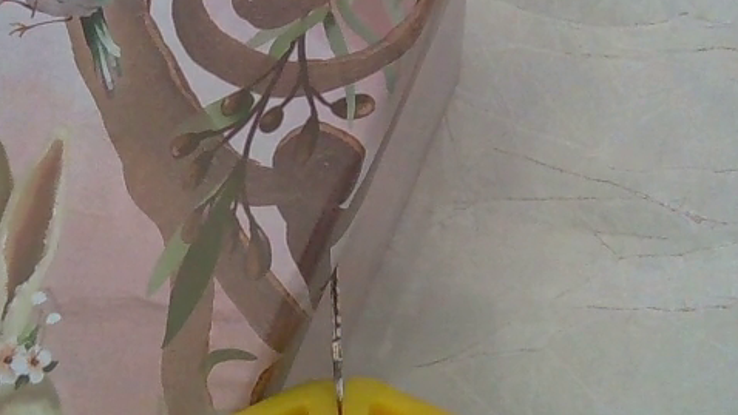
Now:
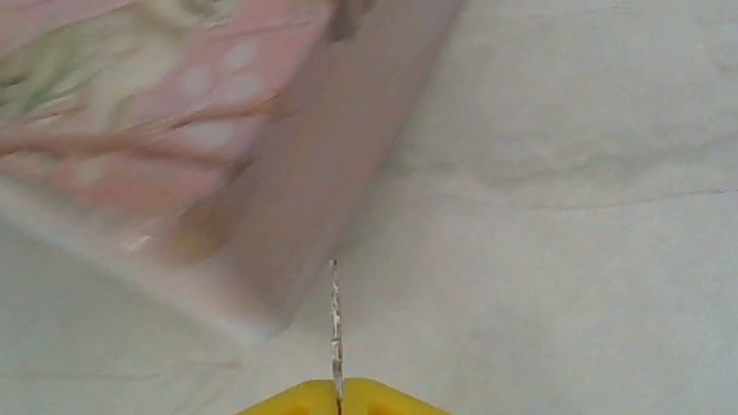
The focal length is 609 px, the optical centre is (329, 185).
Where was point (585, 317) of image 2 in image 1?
out of view
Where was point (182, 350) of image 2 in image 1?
out of view
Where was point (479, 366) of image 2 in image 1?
out of view
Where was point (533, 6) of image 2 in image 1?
[599, 291]
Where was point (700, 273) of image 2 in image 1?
out of view
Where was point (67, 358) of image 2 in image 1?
out of view
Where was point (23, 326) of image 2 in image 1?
out of view
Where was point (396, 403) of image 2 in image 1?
on the gripper
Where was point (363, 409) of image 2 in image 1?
on the gripper
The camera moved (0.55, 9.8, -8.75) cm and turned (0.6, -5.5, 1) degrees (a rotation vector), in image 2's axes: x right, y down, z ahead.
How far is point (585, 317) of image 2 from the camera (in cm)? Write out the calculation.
In image 1: out of view, so can't triangulate
Depth ≈ 20.5 cm
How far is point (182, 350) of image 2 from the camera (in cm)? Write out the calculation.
In image 1: out of view, so can't triangulate
Depth ≈ 24.1 cm
